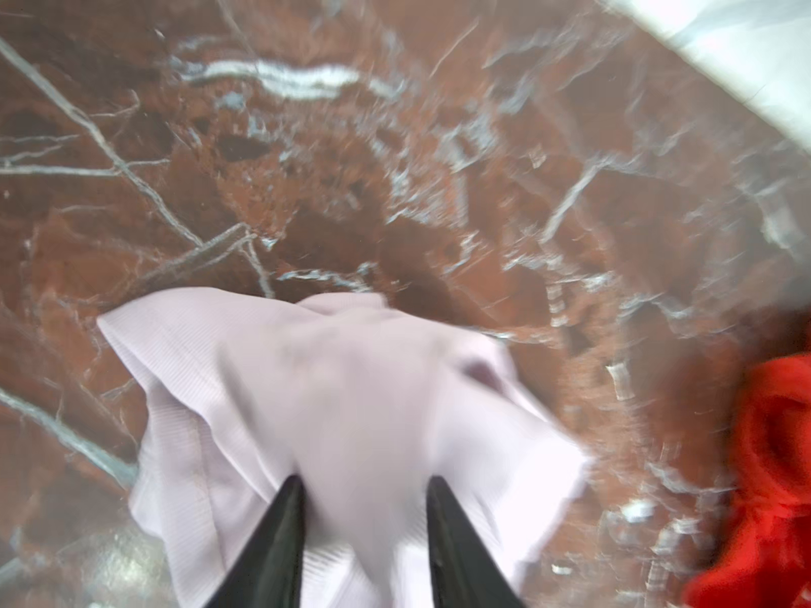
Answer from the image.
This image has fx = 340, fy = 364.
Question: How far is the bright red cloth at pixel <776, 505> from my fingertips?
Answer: 359 mm

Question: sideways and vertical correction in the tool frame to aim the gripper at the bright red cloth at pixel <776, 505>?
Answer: 308 mm right, 155 mm down

